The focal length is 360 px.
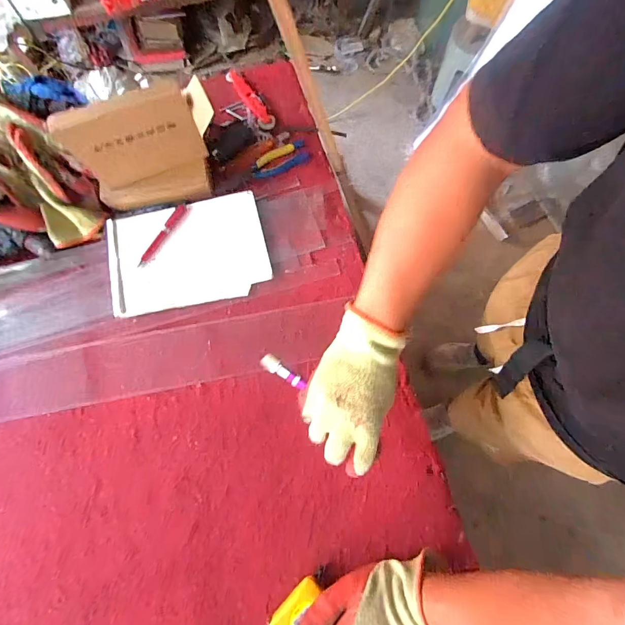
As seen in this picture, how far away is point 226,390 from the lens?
0.59 m

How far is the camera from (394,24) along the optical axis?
1930mm

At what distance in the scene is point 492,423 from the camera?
679 millimetres

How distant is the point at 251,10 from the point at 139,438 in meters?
2.25

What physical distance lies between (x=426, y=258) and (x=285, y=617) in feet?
1.50

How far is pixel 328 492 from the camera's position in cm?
54.4

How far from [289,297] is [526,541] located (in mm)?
1185

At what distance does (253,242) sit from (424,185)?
38.0 centimetres

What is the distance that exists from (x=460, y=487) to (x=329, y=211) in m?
1.16

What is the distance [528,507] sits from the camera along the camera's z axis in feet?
4.06

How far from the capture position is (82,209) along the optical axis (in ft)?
2.17

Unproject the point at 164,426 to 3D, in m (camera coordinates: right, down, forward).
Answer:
(-0.221, 0.170, 0.579)

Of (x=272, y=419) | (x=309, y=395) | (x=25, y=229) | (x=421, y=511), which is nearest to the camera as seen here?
(x=309, y=395)

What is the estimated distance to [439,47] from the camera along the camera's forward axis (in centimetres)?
179.6

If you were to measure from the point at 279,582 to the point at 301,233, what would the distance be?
1.709ft

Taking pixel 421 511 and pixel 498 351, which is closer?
pixel 421 511

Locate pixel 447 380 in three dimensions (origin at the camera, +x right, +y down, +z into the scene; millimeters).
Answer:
(515, 254, 1368)

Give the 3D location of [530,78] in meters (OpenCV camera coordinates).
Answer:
(0.162, -0.173, 0.249)

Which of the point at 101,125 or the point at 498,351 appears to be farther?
the point at 498,351

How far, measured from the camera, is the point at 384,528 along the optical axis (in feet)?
1.70

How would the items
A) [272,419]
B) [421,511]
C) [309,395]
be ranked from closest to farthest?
[309,395] → [421,511] → [272,419]

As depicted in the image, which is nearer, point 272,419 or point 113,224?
point 272,419

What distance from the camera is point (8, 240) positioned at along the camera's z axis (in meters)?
0.65
